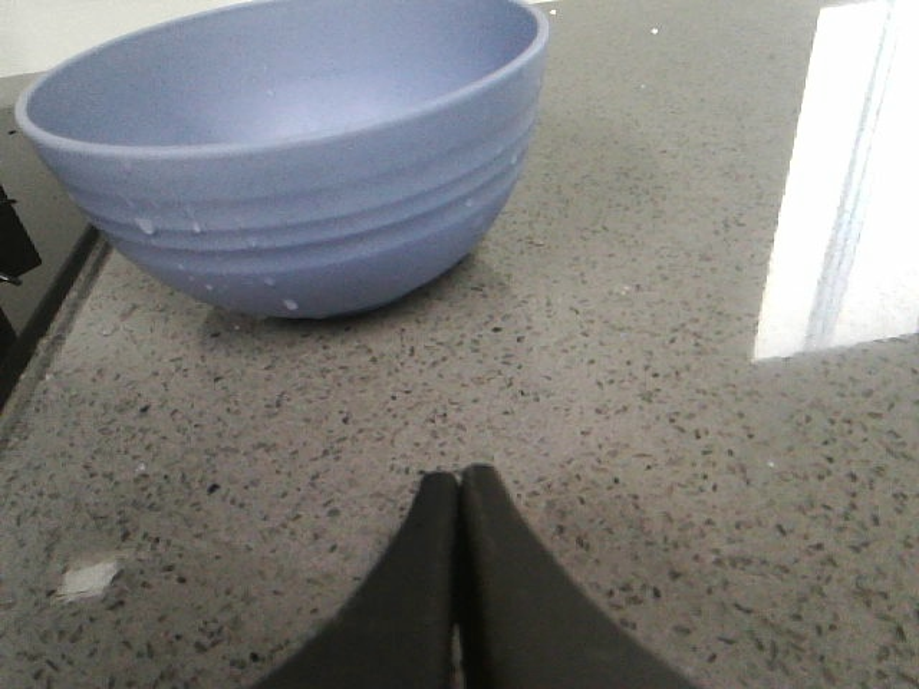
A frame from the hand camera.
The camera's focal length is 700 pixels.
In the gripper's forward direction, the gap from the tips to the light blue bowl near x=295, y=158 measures 55 mm.
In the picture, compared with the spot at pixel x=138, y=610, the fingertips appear higher.
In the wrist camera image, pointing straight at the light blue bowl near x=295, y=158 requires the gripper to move up.
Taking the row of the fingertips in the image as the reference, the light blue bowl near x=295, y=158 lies above it.
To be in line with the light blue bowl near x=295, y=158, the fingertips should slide 36 mm left.
